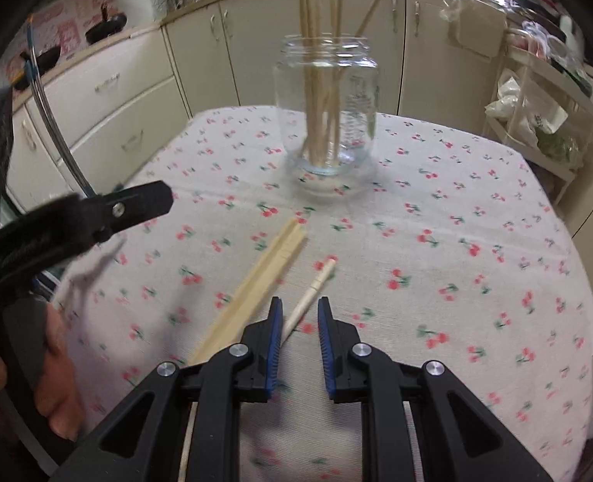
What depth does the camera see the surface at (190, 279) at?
150 millimeters
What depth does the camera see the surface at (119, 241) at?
177 millimeters
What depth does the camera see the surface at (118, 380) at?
103 millimeters
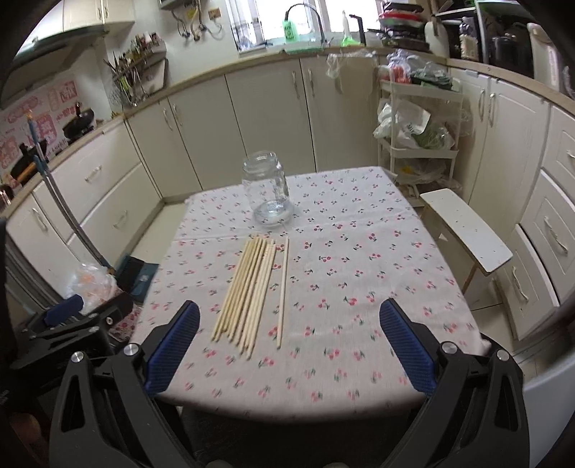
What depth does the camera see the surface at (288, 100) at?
921 millimeters
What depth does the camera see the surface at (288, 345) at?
253 millimeters
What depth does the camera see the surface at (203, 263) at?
384 millimeters
